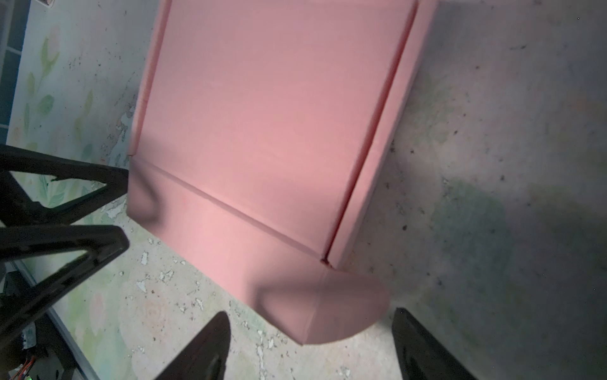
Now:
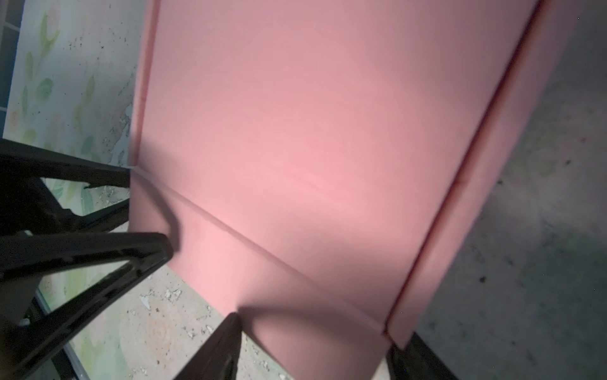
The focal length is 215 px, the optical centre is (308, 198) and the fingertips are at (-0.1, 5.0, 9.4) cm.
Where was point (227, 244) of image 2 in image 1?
[208, 210]
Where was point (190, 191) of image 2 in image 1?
[179, 170]
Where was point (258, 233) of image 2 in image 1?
[233, 198]
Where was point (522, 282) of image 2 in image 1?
[431, 226]
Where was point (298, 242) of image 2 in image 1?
[263, 200]
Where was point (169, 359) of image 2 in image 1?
[164, 334]
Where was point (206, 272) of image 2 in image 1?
[191, 237]
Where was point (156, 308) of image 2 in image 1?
[152, 290]
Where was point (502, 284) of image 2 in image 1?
[418, 230]
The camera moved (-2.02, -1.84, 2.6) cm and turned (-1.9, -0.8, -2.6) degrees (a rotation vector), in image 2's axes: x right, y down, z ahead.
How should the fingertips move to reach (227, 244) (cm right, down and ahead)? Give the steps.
Same point in image 1: (208, 210)
Lens distortion: small
With the camera's turn undone = (208, 210) rotated by (1.9, 0.8, 2.6) degrees = (211, 198)
Parallax in y = 198 - 244 = -46 px
Pixels from centre = 198 - 198 = 0 px
Depth = (focal length * move down - pixels from centre * move ahead) / parallax = (215 * (-1.84) - 0 * 2.6) / (-46) = (-395.6 - 0) / (-46) = -395.6 / (-46) = 8.6 cm
Right of the camera ~ -3.3 cm
Down from the camera ~ 1.7 cm
Offset = (right, down, depth) - fingertips = (-3.3, 1.7, 8.6) - (-0.1, 5.0, 9.4) = (-3.2, -3.3, -0.8) cm
Would closing now pinch that exact spot? no
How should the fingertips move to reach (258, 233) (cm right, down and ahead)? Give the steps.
Same point in image 1: (233, 198)
Lens distortion: small
With the camera's turn undone = (233, 198) rotated by (1.9, 0.8, 2.6) degrees = (237, 188)
Parallax in y = 188 - 233 = -45 px
Pixels from centre = 188 - 198 = -10 px
Depth = (focal length * move down - pixels from centre * move ahead) / parallax = (215 * (-1.84) - (-10) * 2.6) / (-45) = (-395.6 - (-26)) / (-45) = -369.6 / (-45) = 8.2 cm
Right of the camera = (x - centre x) * depth / focal length = (258 - 308) * 8.2 / 215 = -1.9 cm
Down from the camera = (y - centre y) * depth / focal length = (233 - 198) * 8.2 / 215 = 1.3 cm
Offset = (right, down, depth) - fingertips = (-1.9, 1.3, 8.2) - (-0.1, 5.0, 9.4) = (-1.8, -3.7, -1.2) cm
Would closing now pinch that exact spot? no
